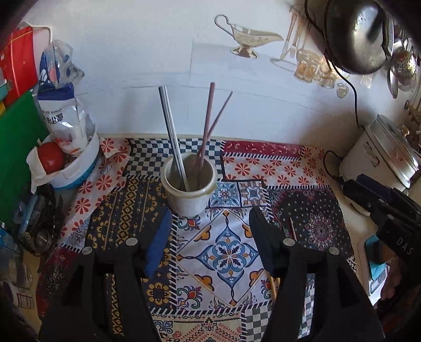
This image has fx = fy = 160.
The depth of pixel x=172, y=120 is 10.1 in.
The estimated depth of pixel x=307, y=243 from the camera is 11.4 in.
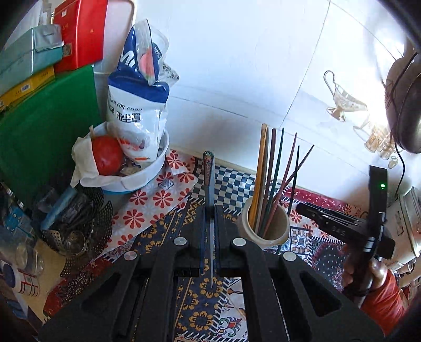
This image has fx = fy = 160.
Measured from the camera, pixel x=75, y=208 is 8.2 in away.
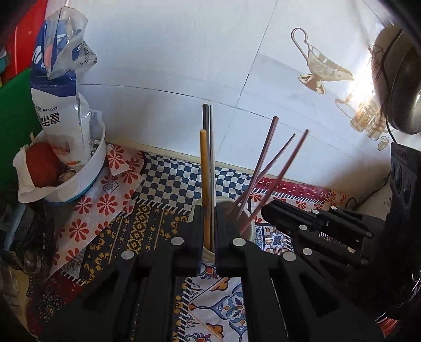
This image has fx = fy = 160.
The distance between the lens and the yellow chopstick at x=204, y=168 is 5.2 in.
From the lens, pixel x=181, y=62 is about 7.4 in away.
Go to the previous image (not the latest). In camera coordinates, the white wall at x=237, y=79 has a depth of 9.9 in.
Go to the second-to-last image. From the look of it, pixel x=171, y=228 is 11.8 in from the camera.
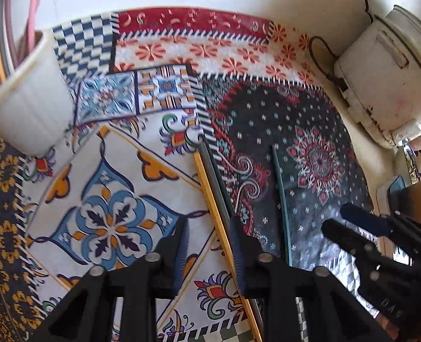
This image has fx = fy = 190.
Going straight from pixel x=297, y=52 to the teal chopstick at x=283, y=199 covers 12.3 in.
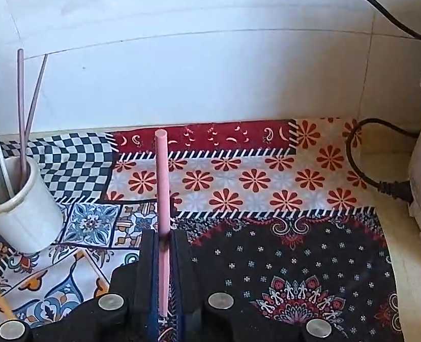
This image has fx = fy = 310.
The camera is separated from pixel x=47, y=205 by 12.9 in.
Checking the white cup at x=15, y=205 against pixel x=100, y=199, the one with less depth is the white cup at x=15, y=205.
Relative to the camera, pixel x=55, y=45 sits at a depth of 13.4 in.
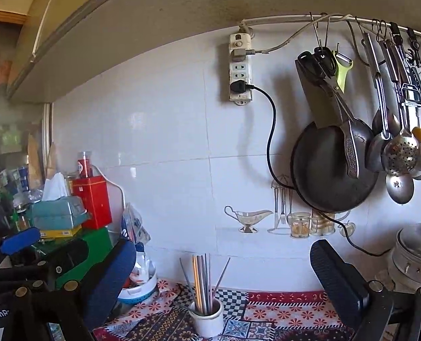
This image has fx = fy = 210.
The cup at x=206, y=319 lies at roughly 16.1 in from the camera.
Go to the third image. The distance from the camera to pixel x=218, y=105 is 9.4 in.
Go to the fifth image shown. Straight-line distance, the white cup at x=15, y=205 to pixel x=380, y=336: 15.5 in.
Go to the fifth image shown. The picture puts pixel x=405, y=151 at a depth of 15.4 in.
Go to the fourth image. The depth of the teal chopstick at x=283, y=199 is 7.1 in.
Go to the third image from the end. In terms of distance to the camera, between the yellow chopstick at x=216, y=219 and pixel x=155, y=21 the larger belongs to pixel x=155, y=21.
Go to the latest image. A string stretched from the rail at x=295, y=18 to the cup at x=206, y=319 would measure 30.5 in.
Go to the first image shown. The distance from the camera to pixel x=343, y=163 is 16.3 in.
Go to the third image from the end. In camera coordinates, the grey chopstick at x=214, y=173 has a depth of 6.5 in.
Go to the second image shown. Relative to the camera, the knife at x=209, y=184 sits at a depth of 5.1 in.
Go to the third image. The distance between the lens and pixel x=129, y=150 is 12.4 in.
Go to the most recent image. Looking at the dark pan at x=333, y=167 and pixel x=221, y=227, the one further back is pixel x=221, y=227.
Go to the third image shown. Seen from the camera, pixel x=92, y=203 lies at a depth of 9.3 in.
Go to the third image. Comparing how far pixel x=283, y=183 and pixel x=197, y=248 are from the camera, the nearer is pixel x=197, y=248.
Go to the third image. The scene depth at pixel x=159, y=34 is 6.1 in.
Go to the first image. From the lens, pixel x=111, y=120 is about 13.3 in away.
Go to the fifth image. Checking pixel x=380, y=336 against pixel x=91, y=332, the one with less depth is pixel x=91, y=332.
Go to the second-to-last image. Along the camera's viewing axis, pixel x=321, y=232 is 13.3 in out.
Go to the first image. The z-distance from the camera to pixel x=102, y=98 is 11.3 in.
